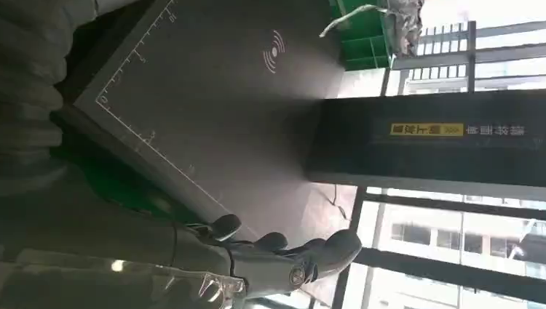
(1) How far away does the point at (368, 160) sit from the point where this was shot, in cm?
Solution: 43.0 centimeters.
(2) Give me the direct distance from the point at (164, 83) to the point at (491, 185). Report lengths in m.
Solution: 0.365 meters.
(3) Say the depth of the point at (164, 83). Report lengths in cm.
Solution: 24.1 centimeters.
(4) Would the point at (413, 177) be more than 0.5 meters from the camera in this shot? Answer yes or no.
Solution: No.
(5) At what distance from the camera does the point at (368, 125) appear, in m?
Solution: 0.457 meters.
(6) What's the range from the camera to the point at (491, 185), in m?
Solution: 0.357 meters.
